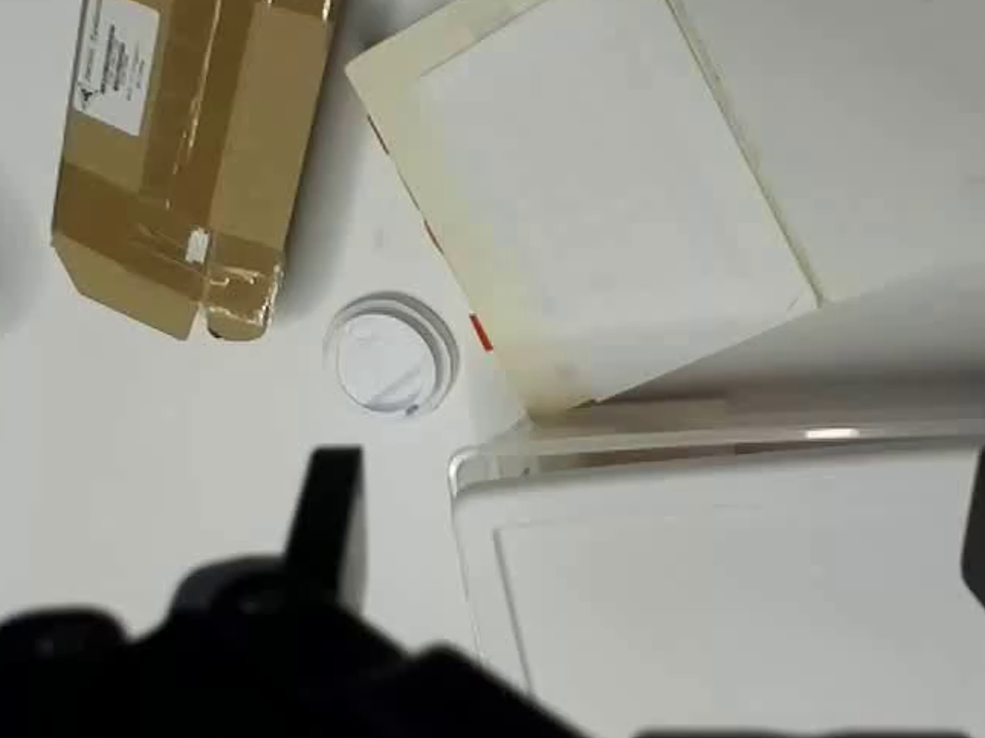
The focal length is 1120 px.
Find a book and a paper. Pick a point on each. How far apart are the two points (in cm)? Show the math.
Book: pixel (903, 37), depth ≈ 55.3 cm
Paper: pixel (613, 152), depth ≈ 60.8 cm
Offset in the image plane ≈ 14.3 cm
Depth offset = 60.8 − 55.3 = 5.5 cm
Straight-line distance = √(offset in the image plane² + depth offset²) = √(14.3² + 5.5²) = 15.3 cm
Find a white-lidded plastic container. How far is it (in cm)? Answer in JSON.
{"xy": [765, 587], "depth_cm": 59.0}
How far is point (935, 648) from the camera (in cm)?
58.3
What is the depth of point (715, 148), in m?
0.594
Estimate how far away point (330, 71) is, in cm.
66.8
